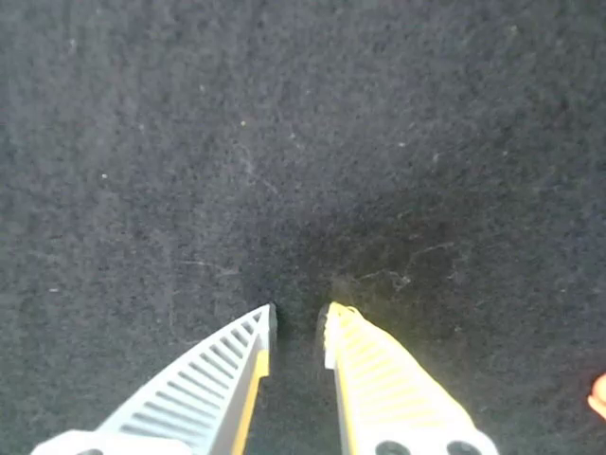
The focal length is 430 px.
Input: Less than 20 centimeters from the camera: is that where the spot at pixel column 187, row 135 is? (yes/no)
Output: yes
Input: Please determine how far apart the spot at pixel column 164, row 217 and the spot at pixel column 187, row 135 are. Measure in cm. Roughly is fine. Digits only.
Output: 3
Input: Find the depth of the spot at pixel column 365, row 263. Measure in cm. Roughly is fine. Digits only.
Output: 13
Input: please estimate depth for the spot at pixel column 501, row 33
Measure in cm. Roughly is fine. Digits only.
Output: 10
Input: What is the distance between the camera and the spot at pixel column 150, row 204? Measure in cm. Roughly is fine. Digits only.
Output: 13
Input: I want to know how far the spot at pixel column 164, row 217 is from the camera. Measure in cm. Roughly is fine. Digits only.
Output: 13
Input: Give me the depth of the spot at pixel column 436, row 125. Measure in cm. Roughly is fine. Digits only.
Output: 11
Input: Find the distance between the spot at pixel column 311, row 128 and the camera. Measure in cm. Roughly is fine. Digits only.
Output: 11
